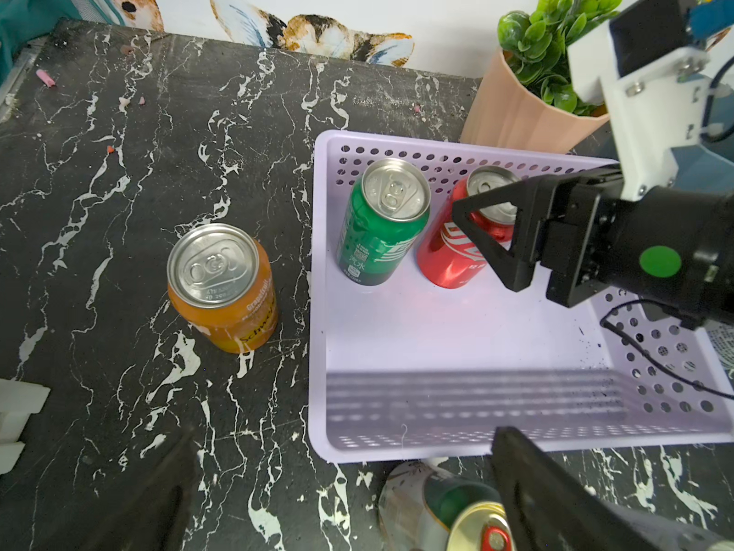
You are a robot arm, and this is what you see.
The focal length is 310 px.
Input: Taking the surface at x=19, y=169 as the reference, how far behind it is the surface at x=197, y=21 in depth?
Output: Estimated 0.126 metres.
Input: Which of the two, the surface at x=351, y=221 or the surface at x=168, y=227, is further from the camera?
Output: I'd go with the surface at x=168, y=227.
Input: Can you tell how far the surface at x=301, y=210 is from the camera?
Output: Maybe 0.342 metres.
